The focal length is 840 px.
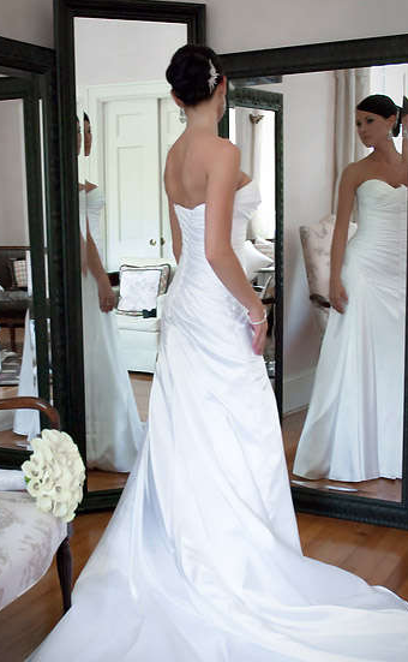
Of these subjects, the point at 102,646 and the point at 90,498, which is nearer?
the point at 102,646

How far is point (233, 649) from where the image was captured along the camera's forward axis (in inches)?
93.3

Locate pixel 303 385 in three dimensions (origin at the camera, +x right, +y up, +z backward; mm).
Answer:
(446, -243, -3767)

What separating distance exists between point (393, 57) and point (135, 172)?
117 cm

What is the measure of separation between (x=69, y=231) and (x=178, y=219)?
0.98 metres

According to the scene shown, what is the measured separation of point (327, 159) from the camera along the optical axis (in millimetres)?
3598

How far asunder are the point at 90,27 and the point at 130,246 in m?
0.94

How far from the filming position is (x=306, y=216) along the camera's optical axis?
12.1ft

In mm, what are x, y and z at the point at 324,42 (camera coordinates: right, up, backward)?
(514, 1227, -3600)

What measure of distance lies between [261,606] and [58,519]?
2.15 ft

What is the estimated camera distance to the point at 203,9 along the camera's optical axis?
3752 millimetres

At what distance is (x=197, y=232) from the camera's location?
265cm

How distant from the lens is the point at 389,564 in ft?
10.5

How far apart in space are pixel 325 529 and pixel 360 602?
3.14ft

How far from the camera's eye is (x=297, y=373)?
12.4 ft

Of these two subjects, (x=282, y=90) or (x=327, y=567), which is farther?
(x=282, y=90)

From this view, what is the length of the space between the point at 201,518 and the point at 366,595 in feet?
2.00

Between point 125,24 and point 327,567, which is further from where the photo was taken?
point 125,24

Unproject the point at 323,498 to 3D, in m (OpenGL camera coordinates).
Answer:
(0.54, -0.75, -3.75)

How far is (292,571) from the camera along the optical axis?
263cm

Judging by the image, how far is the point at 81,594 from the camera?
8.48 feet
